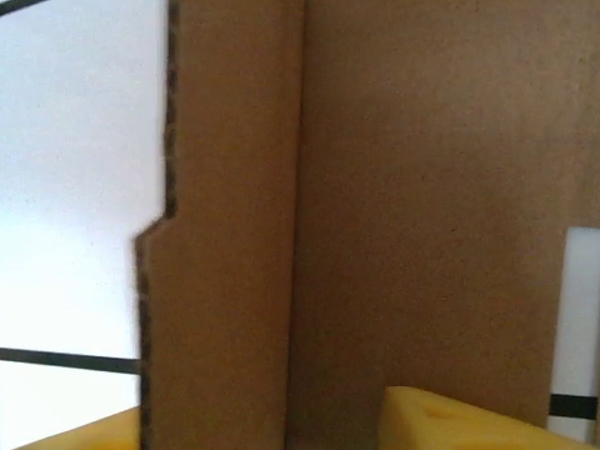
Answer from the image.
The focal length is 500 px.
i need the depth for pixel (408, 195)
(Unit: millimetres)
It's about 92 millimetres away.

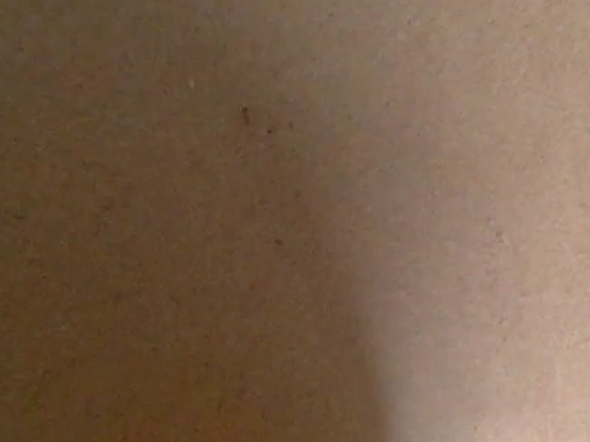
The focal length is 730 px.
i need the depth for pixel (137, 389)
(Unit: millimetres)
It's about 77 millimetres away.

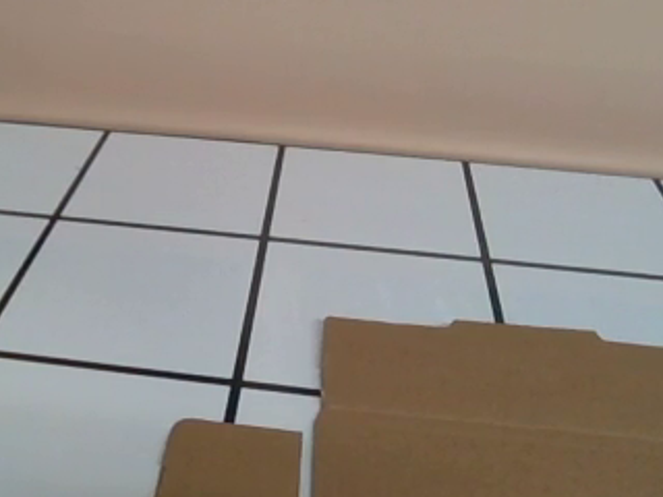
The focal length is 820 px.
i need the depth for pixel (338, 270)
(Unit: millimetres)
It's about 362 millimetres away.

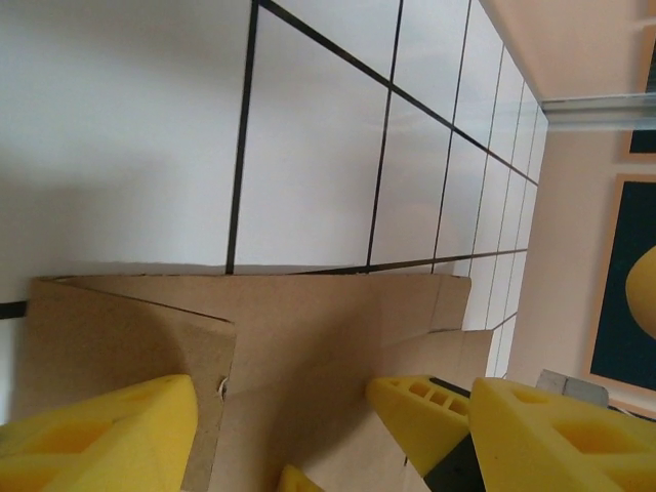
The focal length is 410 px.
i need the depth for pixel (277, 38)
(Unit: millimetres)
It's about 147 millimetres away.

